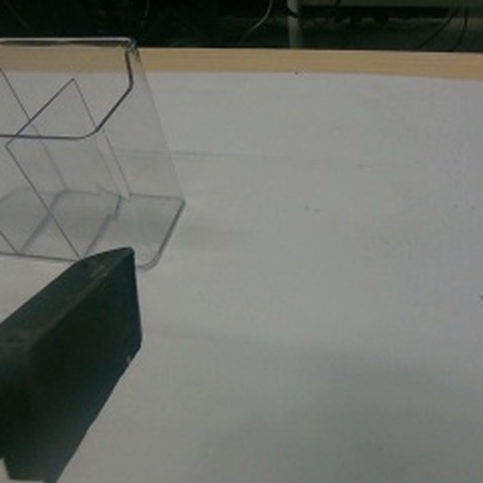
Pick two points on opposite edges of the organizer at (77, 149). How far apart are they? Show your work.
True size ≈ 12.0 cm
Edges: (21, 39), (21, 254)
Apparent size = 254 − 39 = 215 px
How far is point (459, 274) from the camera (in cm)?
22.6
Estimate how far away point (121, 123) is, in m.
0.226
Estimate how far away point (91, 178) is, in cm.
23.4
